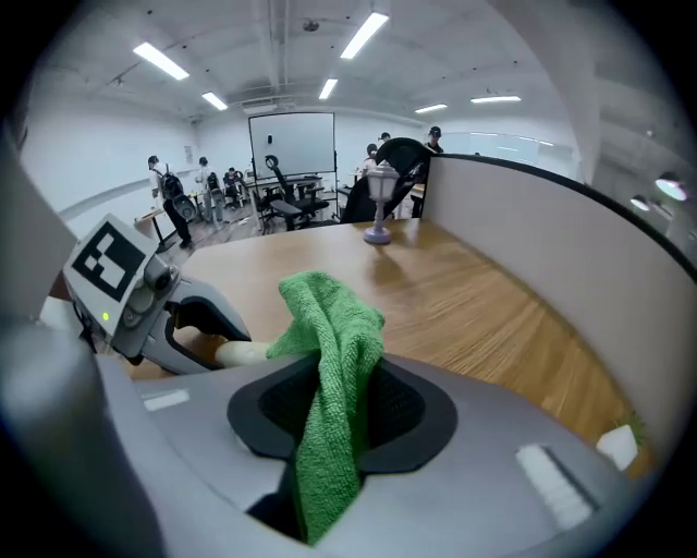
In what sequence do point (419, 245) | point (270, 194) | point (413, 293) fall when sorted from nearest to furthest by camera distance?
1. point (413, 293)
2. point (419, 245)
3. point (270, 194)

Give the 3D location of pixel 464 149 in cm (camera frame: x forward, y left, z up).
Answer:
(347.8, -343.9, 361.7)

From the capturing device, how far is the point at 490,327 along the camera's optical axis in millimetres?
202

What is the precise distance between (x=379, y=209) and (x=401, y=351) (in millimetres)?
327

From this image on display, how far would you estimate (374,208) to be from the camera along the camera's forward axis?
625 mm

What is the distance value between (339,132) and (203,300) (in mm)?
5482

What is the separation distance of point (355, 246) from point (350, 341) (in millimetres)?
326

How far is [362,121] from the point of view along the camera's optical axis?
374.4 cm

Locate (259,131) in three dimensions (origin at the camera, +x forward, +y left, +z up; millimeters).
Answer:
(1683, 1185, 1969)

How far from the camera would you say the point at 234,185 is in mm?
4335

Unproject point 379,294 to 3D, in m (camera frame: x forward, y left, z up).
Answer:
(0.266, -0.055, -0.034)

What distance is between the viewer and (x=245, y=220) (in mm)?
3276

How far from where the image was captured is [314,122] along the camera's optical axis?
182.1cm

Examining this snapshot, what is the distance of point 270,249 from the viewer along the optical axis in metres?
0.392

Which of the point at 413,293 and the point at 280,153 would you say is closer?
the point at 413,293

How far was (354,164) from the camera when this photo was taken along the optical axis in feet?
14.382

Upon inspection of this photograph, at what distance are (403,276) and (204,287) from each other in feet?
1.038

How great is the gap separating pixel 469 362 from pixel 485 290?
0.176 m

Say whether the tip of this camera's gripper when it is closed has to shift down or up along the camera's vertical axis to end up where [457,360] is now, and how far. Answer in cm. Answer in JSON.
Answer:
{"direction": "down", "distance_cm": 5.5}

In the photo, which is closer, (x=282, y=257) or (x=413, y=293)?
(x=413, y=293)

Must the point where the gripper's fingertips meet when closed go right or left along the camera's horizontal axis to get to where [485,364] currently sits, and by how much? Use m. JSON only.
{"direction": "right", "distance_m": 0.187}

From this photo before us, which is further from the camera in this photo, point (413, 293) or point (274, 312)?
point (413, 293)

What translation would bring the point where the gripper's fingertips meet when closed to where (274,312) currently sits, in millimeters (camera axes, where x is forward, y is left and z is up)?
(129, 101, -4)

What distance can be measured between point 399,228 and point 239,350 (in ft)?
1.653

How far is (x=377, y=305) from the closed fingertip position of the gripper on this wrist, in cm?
15.1

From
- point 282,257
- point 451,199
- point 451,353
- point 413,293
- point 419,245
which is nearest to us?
point 451,353

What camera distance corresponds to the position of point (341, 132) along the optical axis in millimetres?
3839
